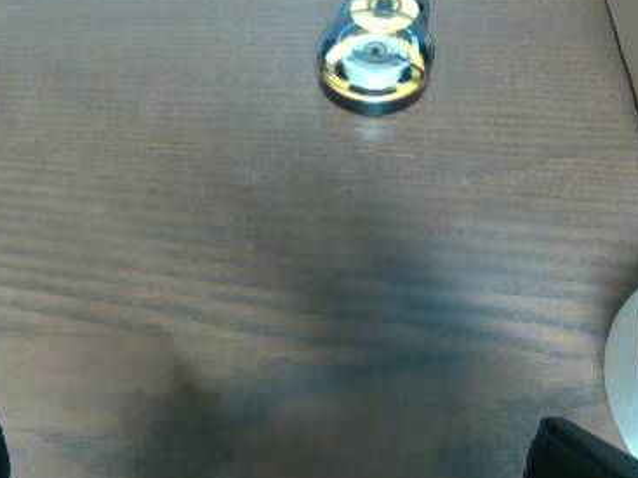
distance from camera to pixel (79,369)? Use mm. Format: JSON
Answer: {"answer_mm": 180}
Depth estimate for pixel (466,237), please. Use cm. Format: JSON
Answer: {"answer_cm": 20.4}
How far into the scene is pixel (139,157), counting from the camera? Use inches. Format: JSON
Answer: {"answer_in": 8.7}
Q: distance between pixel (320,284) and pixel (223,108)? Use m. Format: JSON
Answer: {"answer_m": 0.090}
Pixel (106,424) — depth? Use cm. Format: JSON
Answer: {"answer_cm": 17.1}
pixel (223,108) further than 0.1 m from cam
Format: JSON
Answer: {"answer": true}
